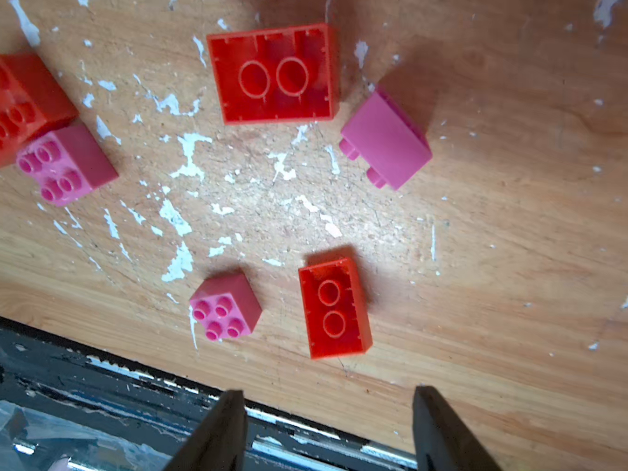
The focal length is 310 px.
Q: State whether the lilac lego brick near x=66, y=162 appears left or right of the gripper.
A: Left
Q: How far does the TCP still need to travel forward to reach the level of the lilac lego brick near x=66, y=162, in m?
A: 0.098 meters
